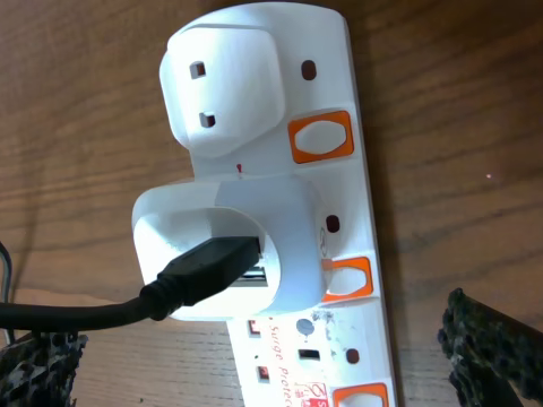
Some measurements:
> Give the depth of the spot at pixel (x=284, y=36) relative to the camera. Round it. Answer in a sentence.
The spot at pixel (x=284, y=36) appears at a camera distance of 12 cm.
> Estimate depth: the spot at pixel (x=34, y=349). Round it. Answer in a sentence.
Looking through the camera, the spot at pixel (x=34, y=349) is about 8 cm away.
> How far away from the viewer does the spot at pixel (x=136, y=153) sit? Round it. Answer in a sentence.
The distance between the lens and the spot at pixel (x=136, y=153) is 19 cm.
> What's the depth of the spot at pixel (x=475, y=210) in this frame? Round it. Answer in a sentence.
The scene depth at the spot at pixel (x=475, y=210) is 15 cm.
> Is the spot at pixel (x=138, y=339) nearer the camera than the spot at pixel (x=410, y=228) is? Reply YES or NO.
NO
